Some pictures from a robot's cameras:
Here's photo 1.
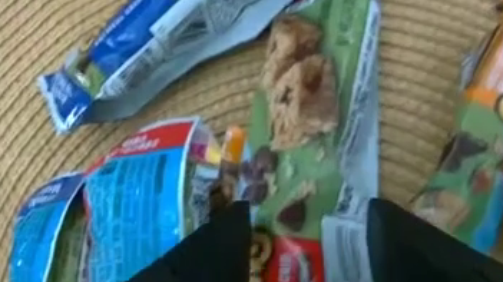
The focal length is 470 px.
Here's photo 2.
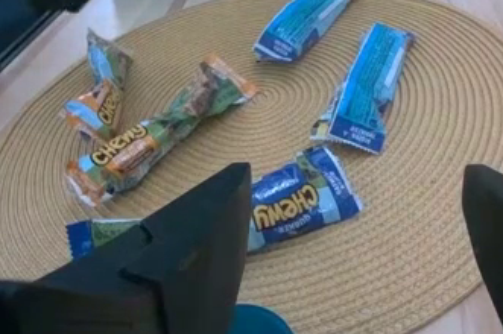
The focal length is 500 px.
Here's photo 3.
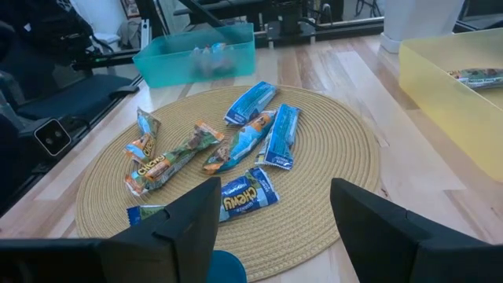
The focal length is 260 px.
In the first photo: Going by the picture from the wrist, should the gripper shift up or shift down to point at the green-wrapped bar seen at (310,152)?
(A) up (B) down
A
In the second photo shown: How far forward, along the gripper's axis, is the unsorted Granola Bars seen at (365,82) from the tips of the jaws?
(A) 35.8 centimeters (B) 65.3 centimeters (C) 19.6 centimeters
C
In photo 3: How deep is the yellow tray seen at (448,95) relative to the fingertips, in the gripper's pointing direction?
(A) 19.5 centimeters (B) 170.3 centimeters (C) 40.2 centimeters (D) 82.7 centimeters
A
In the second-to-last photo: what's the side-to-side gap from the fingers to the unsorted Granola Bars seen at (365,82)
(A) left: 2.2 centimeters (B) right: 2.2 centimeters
B
